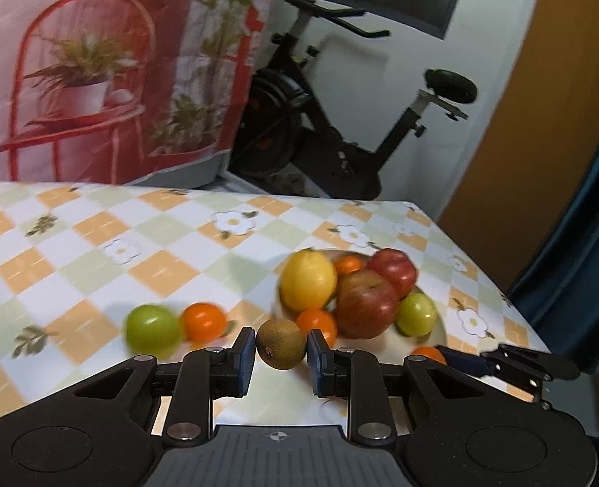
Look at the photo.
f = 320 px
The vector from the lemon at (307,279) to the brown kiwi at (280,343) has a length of 14.8 cm.
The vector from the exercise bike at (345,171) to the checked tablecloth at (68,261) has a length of 110.4 cm.
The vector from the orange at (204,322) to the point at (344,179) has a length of 114.3 cm.
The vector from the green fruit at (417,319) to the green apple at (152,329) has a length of 25.5 cm.
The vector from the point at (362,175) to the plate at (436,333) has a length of 99.1 cm.
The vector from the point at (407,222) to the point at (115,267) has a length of 48.7 cm.
